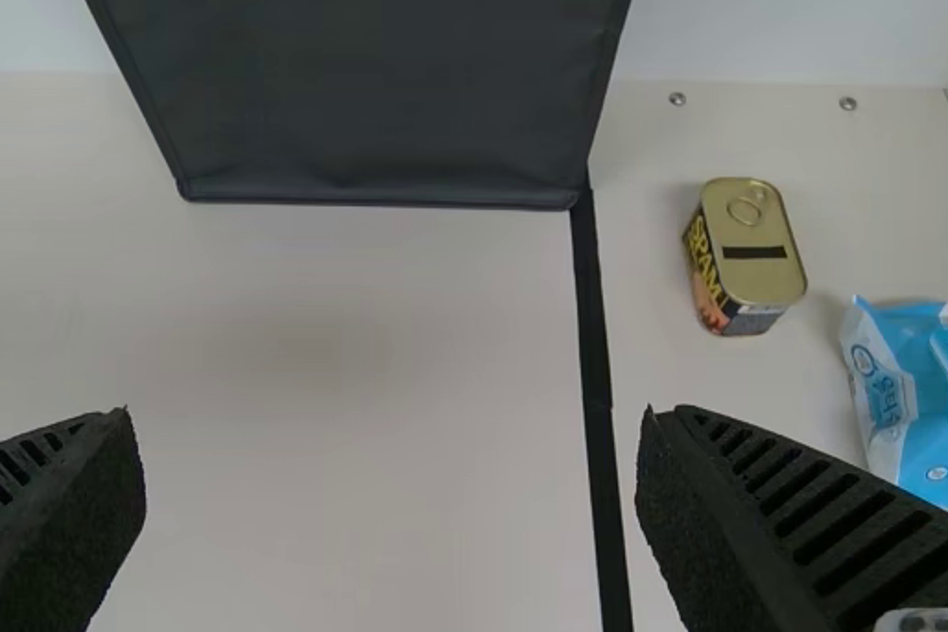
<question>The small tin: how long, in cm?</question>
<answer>10.8 cm</answer>
